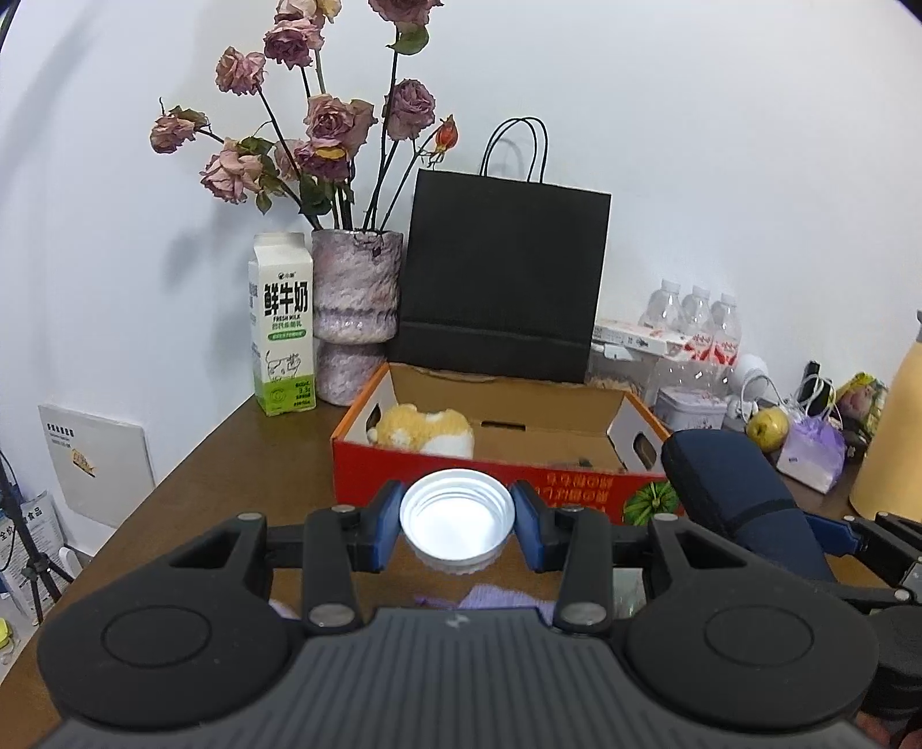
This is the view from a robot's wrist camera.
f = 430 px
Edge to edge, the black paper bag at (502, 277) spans 25.1 cm.
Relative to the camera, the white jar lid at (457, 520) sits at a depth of 12.6 cm.
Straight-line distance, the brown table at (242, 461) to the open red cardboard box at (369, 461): 17.5 cm.
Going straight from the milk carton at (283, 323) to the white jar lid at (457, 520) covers 44.8 cm.
